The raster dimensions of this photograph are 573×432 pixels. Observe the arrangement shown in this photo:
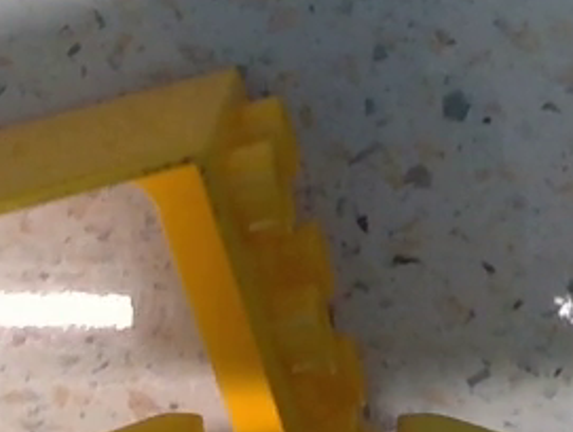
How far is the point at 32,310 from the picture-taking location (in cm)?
11.6

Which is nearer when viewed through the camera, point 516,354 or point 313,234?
point 313,234

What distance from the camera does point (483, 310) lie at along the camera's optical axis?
113mm

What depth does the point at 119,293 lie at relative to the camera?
115 mm

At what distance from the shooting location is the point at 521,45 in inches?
3.97

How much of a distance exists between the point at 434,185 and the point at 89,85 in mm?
46

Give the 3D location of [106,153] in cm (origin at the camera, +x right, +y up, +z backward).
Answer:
(-1.7, 0.6, -8.0)

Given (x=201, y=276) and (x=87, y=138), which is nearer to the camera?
(x=87, y=138)

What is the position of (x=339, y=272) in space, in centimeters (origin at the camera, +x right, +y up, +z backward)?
(0.7, -0.7, -11.2)

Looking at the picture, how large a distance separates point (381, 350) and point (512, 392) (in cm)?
1.9

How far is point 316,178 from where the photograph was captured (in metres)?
0.108

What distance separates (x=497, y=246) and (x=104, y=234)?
0.052 metres

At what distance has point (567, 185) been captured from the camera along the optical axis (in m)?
0.107

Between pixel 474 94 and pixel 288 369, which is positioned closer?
pixel 288 369

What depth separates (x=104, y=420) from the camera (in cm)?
12.2

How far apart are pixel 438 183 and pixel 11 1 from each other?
59 millimetres

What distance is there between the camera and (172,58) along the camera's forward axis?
0.104m

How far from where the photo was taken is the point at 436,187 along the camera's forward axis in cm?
10.8

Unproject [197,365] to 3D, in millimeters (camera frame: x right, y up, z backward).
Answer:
(-12, -21, -118)

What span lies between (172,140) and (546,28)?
0.166 ft
